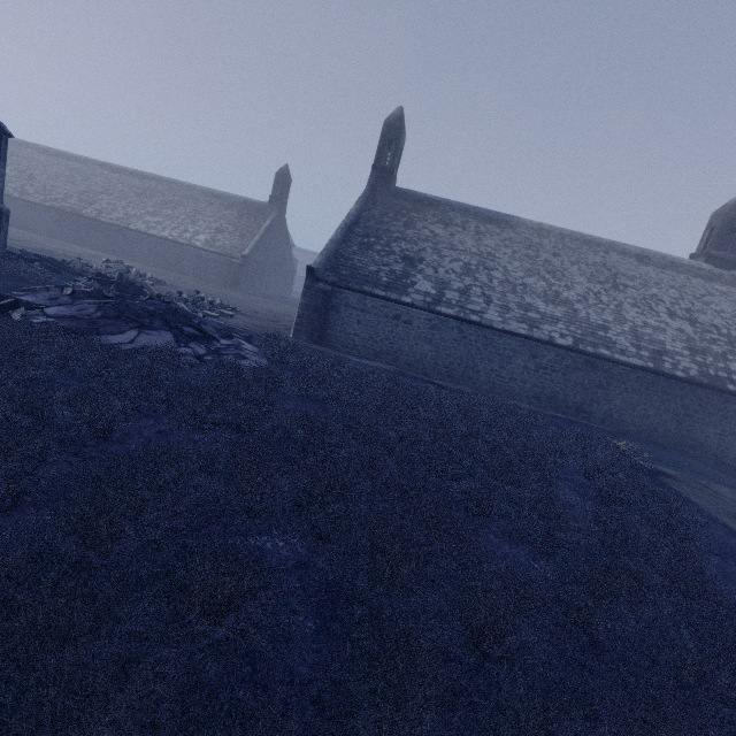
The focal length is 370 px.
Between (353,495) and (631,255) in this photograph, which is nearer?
(353,495)

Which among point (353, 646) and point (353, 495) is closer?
point (353, 646)

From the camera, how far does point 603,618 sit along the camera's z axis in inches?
148

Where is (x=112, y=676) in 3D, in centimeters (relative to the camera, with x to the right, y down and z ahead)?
(-142, 171, 204)

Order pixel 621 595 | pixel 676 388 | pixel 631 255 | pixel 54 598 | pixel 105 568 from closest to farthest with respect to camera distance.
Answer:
pixel 54 598
pixel 105 568
pixel 621 595
pixel 676 388
pixel 631 255

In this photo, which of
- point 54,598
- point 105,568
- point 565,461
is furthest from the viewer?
point 565,461

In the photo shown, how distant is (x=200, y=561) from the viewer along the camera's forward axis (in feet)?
9.76

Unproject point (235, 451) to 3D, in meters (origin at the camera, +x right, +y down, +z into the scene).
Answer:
(-1.66, 1.04, 4.60)

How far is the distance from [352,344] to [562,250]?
41.1 ft

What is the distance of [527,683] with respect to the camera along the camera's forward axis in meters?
2.78

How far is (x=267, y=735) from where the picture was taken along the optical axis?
213 cm

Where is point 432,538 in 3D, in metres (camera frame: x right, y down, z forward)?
(0.68, 1.78, 3.84)

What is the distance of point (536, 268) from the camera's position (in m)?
18.2

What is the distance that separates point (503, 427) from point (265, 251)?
32.9 metres

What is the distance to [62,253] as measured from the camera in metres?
25.2

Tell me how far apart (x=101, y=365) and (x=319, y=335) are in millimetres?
10479

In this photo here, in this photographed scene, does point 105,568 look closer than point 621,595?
Yes

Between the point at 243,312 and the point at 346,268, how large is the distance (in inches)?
288

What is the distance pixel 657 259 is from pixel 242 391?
23.3 metres

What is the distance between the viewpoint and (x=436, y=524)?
4395mm

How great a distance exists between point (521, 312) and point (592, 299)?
3.92 meters

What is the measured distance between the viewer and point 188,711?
2.00 m

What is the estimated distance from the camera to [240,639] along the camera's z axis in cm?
247
